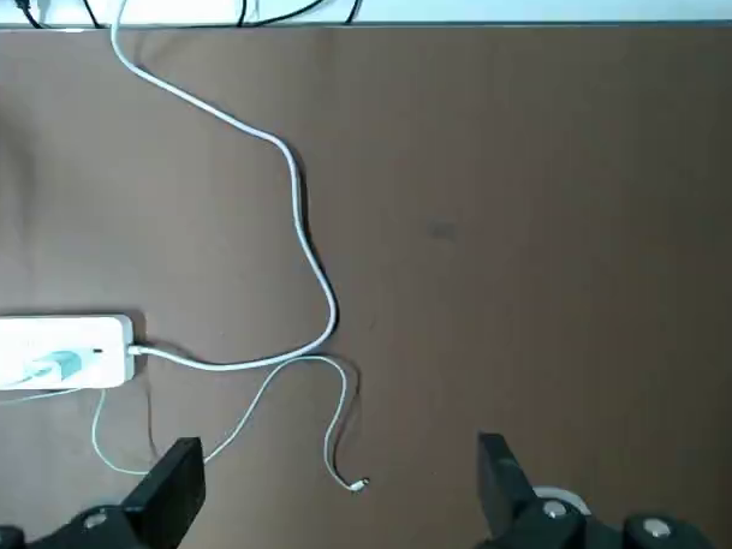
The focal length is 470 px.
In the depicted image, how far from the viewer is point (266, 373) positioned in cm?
60.7

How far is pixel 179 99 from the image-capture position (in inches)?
23.02

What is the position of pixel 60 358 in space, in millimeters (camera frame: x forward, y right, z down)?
(561, -369, 102)

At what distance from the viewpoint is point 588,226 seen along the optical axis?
0.61 meters

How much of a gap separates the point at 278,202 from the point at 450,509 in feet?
1.54

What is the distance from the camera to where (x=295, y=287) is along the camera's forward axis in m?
0.60

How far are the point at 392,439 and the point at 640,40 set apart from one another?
2.022 ft

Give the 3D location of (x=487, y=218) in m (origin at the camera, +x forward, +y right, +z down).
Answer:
(0.606, 0.158, -0.074)

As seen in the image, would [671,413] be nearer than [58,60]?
No

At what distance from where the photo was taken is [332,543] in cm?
62.2

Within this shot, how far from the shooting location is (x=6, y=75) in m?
0.58

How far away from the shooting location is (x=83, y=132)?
0.58m

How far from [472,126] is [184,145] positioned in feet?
1.21

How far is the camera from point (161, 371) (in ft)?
1.97

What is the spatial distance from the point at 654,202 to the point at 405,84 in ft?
1.20

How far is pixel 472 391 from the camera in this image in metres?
0.62

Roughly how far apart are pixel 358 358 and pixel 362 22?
1.416ft

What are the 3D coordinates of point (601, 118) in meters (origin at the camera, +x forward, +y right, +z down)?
(0.603, 0.309, -0.205)

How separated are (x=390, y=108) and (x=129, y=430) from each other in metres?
0.54
